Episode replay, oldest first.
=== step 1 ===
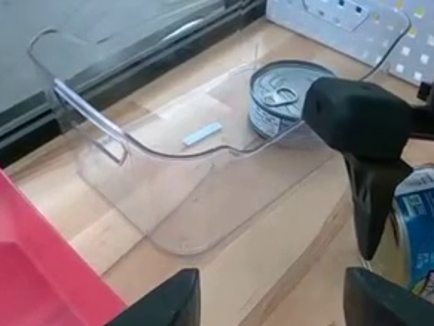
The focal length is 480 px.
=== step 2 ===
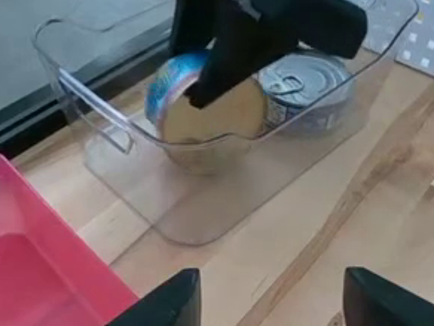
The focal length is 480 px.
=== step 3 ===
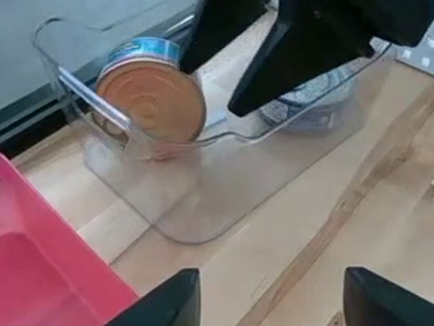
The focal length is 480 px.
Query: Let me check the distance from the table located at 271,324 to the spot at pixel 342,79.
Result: Roughly 224 millimeters.
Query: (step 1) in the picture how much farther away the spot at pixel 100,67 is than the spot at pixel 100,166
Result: About 71 millimeters further away.
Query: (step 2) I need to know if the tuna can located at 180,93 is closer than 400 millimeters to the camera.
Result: Yes.
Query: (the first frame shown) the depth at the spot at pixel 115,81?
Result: Roughly 458 millimeters from the viewpoint.
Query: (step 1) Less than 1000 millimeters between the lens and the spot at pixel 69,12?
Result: No.
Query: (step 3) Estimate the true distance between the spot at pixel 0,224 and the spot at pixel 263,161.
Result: ~202 millimeters
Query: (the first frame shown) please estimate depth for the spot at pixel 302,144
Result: Maybe 421 millimeters.
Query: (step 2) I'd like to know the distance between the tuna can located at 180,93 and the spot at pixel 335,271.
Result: It's about 161 millimeters.
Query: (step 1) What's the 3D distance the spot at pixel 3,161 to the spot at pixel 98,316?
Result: Just about 173 millimeters.
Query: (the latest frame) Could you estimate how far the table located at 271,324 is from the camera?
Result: Approximately 293 millimeters.
